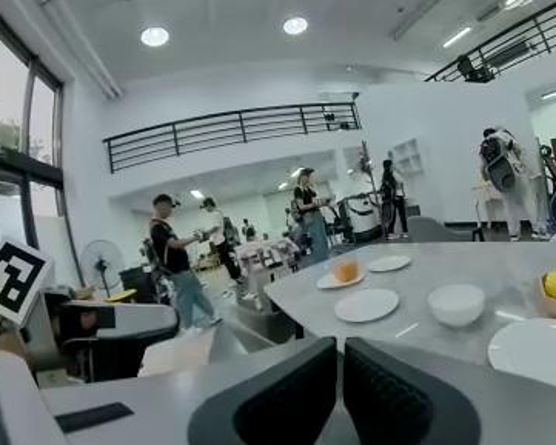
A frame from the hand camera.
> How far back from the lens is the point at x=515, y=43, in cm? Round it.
The point at x=515, y=43 sits about 225 centimetres away.
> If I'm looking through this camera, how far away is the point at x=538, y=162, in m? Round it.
The camera is 1.79 metres from the point at x=538, y=162.
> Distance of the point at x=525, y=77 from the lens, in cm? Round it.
217 centimetres from the camera.
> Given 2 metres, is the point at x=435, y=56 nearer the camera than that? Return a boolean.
False
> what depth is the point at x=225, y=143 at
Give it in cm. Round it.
It's about 499 centimetres away.
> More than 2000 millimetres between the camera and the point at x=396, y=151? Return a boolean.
True
